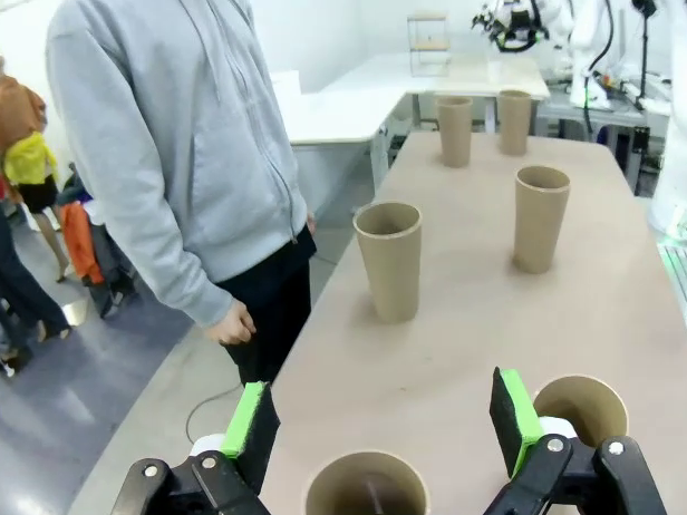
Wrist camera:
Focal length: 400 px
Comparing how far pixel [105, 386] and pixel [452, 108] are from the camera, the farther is pixel [105, 386].
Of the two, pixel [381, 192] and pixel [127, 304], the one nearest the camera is pixel [381, 192].
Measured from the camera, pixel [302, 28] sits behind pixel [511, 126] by 4 ft.
